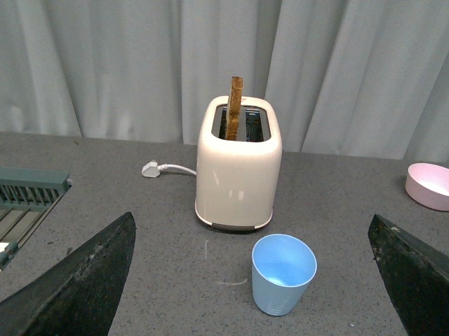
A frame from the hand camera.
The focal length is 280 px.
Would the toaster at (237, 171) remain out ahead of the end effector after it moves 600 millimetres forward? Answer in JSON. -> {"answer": false}
